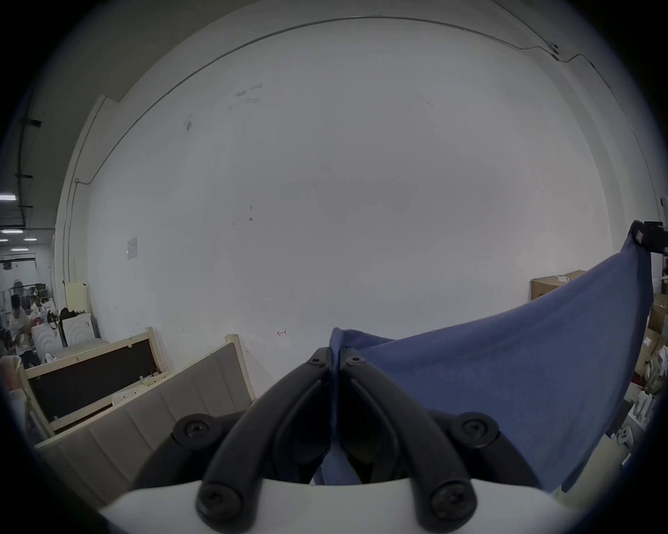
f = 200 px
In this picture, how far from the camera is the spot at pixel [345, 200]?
around 31.9in

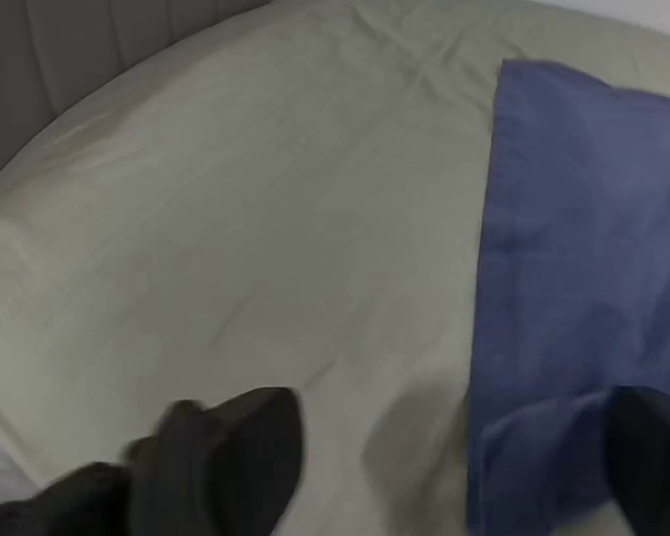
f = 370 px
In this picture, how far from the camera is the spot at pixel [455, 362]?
around 6.1in

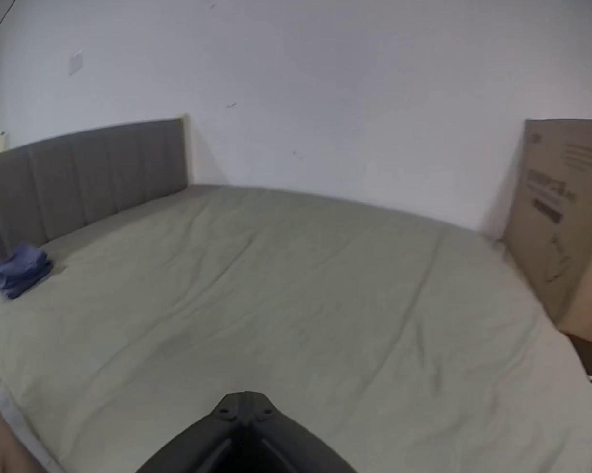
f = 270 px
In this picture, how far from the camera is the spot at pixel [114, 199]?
around 36.9in

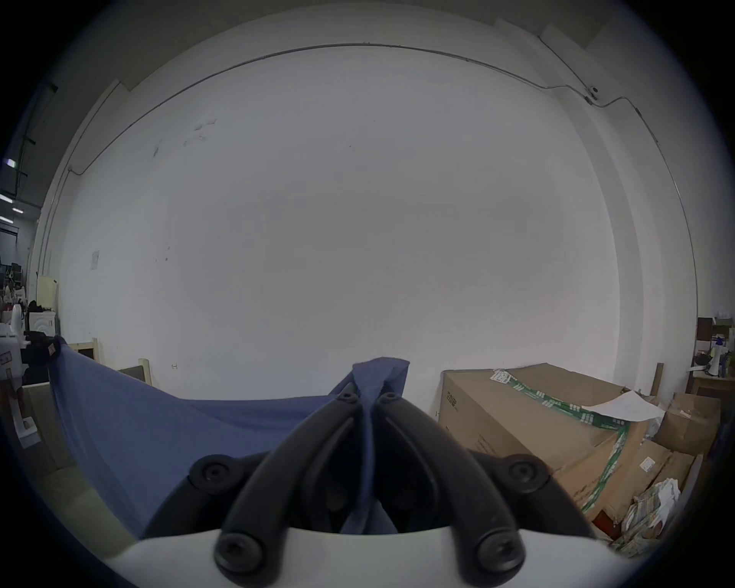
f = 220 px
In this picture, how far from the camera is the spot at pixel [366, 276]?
around 31.8in

